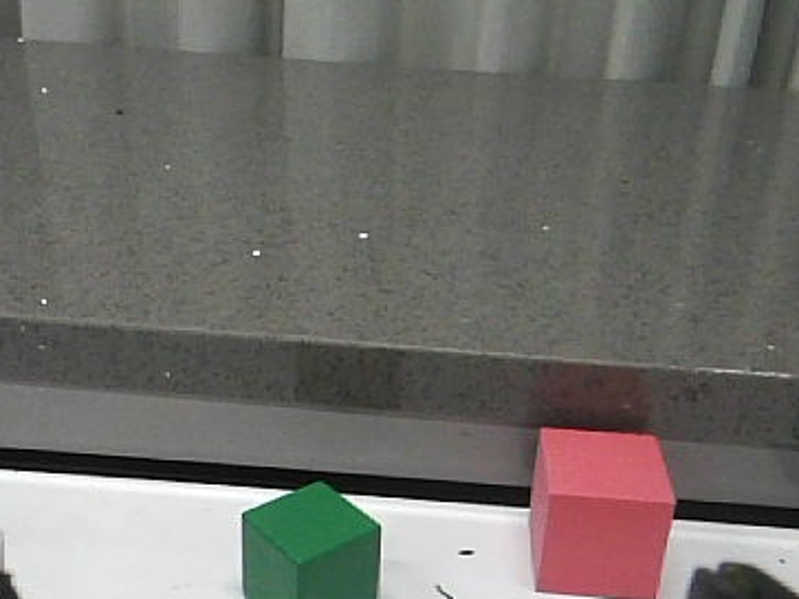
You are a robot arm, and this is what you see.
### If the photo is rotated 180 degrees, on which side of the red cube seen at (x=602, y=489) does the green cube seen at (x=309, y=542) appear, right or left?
right

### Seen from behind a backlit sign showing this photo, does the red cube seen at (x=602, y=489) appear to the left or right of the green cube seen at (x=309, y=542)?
left

